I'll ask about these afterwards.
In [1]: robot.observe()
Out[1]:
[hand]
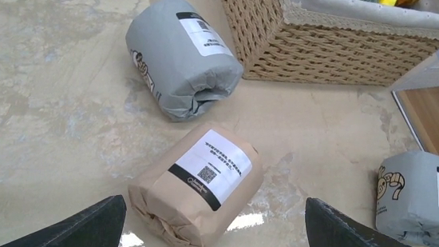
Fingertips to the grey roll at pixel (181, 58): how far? Roughly 0.250 m.
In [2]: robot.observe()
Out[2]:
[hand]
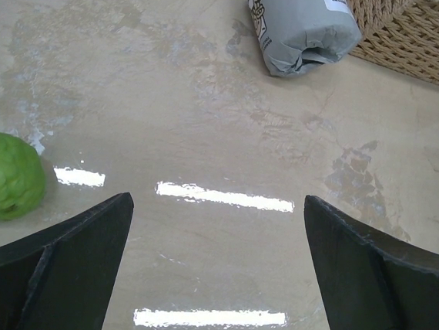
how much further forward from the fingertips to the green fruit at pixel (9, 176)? Roughly 0.051 m.
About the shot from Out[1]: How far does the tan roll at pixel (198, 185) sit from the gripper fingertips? Roughly 0.143 m.
